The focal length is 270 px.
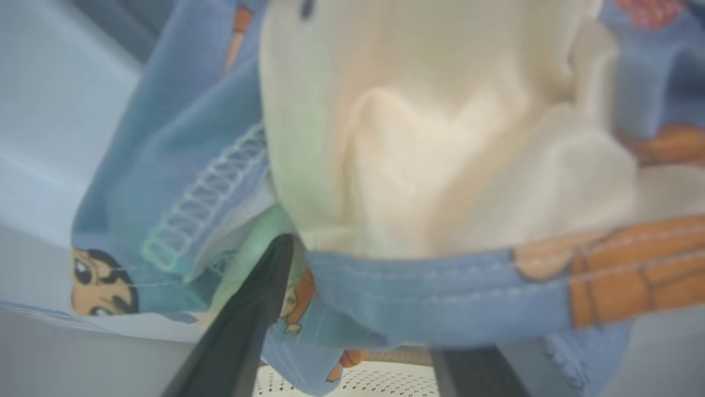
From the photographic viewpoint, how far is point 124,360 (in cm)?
27.2

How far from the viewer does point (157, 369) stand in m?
0.281

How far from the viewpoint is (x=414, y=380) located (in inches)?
9.68

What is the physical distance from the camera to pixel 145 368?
0.276 meters
